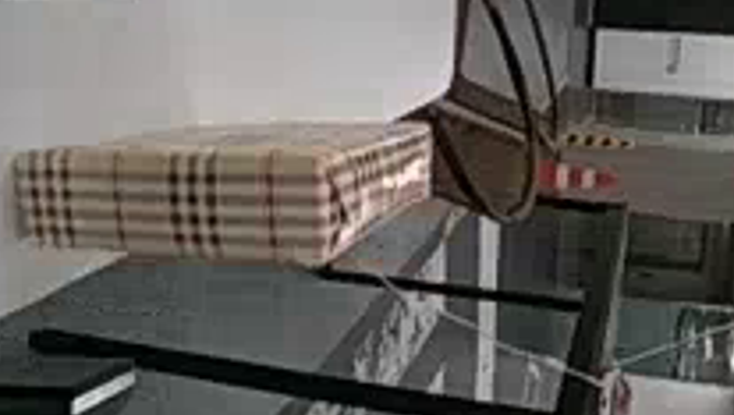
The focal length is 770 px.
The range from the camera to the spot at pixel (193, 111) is 0.4 m.
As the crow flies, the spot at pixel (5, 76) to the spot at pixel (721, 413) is 12.0 m.
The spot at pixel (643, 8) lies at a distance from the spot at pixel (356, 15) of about 10.7 m.
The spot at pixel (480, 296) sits 2.4 m from the camera.
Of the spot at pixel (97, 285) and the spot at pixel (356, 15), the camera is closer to the spot at pixel (356, 15).
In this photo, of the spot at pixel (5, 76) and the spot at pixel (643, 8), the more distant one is the spot at pixel (643, 8).
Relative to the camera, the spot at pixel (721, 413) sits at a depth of 10.6 m.
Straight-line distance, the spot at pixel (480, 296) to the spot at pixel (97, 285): 1.1 m.
